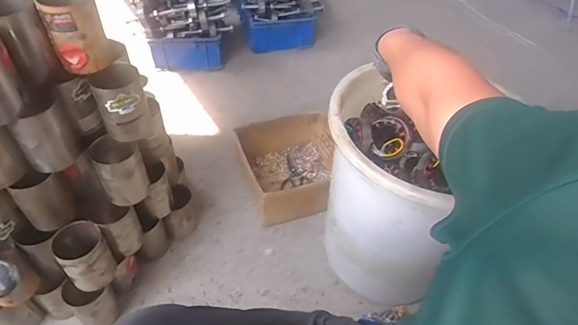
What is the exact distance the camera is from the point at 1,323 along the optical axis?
85.6 cm

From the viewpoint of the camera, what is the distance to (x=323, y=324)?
542 millimetres

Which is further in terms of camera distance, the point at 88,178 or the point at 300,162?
the point at 300,162

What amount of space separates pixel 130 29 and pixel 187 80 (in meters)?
0.278

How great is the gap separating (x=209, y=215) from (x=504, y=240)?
1.000 meters

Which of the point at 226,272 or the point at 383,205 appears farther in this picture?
the point at 226,272

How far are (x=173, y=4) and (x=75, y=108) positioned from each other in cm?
83.1

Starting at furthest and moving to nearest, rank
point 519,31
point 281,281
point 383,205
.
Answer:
1. point 519,31
2. point 281,281
3. point 383,205

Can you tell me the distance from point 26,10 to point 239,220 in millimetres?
712

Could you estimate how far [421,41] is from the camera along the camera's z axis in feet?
1.841

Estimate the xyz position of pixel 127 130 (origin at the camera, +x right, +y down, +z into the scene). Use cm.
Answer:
(-32.1, -6.4, 79.5)

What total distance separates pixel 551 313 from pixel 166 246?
3.084 ft

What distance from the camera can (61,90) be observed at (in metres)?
0.722

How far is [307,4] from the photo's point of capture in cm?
174.5

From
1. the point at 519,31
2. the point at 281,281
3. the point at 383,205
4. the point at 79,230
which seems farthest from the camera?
the point at 519,31

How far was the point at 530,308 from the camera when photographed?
20.8cm

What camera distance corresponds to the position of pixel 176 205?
100.8 cm

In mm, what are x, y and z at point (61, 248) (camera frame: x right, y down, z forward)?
(-449, 169, 790)

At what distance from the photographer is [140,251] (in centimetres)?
99.9

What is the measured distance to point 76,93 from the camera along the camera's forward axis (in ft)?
2.433

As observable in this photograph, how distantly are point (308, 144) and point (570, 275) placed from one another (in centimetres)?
114.6

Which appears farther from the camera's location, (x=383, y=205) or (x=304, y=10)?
(x=304, y=10)

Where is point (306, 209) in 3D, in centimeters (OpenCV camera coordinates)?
(5.1, 13.6, 116.1)
